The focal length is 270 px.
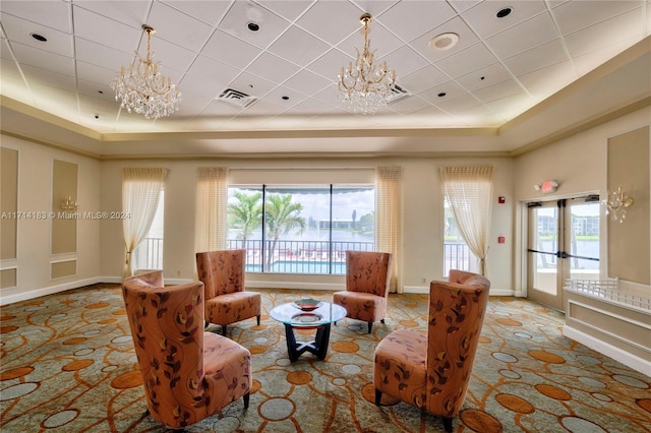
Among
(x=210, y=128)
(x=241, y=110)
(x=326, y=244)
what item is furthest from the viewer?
(x=326, y=244)

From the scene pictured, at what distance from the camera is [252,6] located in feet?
7.07

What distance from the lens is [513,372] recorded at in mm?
2605

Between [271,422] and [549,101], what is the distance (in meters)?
4.70

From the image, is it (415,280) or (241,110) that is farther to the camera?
(415,280)

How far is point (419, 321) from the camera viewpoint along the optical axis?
393cm

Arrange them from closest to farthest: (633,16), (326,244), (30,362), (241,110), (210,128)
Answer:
(633,16), (30,362), (241,110), (210,128), (326,244)

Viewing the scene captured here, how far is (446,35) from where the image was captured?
2455 mm

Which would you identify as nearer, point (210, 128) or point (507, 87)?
point (507, 87)

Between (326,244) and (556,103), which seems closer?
(556,103)

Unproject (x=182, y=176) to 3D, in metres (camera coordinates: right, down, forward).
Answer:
(-3.17, -0.89, 5.91)

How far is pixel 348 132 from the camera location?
4.70 meters

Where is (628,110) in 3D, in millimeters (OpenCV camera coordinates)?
(3605, -1266, 3172)

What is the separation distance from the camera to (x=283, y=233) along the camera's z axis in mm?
6414

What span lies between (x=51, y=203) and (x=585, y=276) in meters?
9.25

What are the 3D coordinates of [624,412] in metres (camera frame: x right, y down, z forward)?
(2.32, 1.52, 2.07)

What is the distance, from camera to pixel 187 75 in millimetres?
3201

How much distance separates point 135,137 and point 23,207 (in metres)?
2.20

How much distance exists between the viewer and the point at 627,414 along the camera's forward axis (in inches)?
80.7

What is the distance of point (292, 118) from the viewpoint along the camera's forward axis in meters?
4.45

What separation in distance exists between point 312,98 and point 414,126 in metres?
2.06

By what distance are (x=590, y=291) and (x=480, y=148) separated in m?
2.93

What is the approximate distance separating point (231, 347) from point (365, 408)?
45.6 inches
